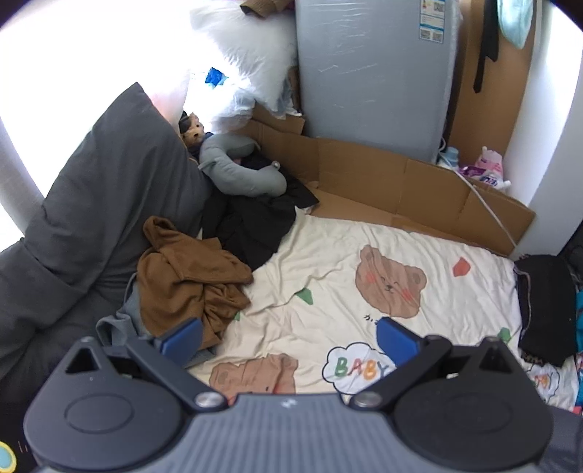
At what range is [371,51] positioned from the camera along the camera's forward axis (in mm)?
539

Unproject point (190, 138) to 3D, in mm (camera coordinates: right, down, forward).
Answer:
(-287, -350, 715)

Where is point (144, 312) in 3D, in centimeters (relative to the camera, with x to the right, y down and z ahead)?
(-29.7, 11.9, 49.8)

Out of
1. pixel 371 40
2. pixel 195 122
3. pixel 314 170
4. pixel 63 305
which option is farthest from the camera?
pixel 314 170

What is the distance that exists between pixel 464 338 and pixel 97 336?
0.894 m

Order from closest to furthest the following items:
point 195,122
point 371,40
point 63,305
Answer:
point 63,305
point 371,40
point 195,122

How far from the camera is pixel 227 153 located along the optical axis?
785 millimetres

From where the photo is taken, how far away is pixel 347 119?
0.735 m

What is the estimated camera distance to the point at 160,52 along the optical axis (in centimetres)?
52.7

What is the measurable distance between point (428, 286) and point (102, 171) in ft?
2.859

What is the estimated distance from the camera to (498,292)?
607 mm

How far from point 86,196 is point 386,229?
822 millimetres

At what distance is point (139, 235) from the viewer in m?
0.592

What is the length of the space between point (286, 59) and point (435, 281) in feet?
2.506

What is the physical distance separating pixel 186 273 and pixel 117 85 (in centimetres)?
53.7

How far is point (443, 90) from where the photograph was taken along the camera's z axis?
54.3 cm

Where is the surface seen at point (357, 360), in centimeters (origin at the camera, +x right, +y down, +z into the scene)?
(16.1, 23.6, 56.3)

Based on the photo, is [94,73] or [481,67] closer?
[94,73]

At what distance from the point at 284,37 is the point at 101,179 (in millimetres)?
625

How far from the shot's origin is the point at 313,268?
2.335ft

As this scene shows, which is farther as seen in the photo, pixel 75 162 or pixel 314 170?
pixel 314 170

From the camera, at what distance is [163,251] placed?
0.599 meters
